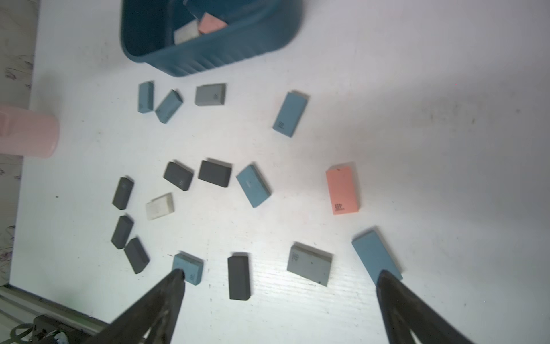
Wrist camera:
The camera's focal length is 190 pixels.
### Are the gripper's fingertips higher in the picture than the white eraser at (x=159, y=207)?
nope

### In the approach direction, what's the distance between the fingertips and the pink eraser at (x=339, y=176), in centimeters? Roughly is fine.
11 cm

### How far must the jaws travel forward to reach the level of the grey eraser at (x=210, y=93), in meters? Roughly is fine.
0.22 m

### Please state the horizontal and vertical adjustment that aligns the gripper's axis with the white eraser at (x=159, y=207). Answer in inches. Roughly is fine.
7 in left; 3 in down

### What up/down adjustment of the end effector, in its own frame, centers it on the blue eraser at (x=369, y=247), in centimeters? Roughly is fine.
6 cm down

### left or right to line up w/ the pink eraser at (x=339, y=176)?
right

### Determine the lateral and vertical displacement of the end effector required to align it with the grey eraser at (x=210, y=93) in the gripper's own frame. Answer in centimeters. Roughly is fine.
9 cm left; 6 cm up

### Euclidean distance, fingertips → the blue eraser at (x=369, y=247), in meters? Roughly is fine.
0.13 m

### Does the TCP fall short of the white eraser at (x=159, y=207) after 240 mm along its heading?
nope

